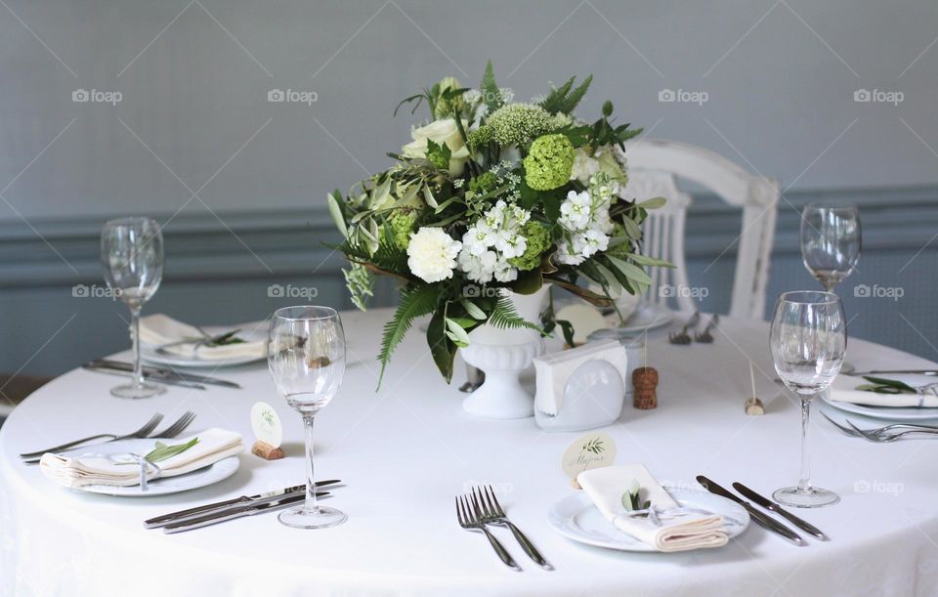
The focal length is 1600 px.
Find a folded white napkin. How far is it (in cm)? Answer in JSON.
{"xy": [131, 473], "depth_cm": 156.6}
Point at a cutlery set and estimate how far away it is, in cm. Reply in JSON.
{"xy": [234, 508], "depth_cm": 152.0}
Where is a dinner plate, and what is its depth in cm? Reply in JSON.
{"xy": [610, 536], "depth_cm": 142.7}
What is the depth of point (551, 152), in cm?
168.1
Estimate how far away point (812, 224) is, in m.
2.051
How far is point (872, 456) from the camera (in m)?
1.655
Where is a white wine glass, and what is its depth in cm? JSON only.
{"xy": [308, 388], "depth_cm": 149.0}
